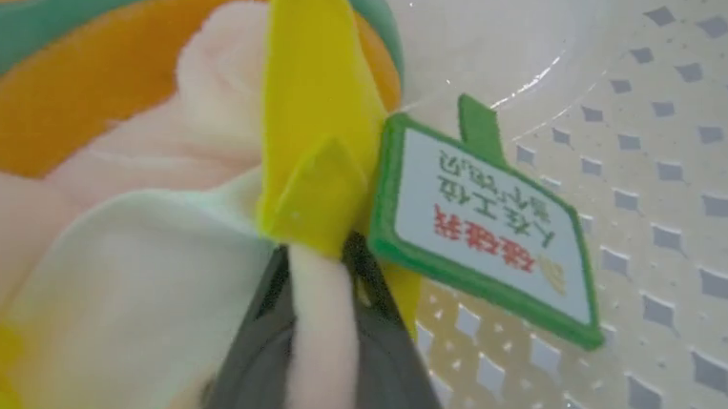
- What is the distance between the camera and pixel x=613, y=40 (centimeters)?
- Roughly 14.3 cm from the viewpoint.
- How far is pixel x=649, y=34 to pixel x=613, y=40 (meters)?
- roughly 0.010 m
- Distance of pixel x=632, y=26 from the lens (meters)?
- Approximately 0.139 m.
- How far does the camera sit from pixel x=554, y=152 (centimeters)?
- 14.4 cm from the camera.
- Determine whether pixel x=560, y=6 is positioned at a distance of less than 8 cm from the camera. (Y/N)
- N.
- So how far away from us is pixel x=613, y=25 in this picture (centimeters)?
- Roughly 14.3 cm.
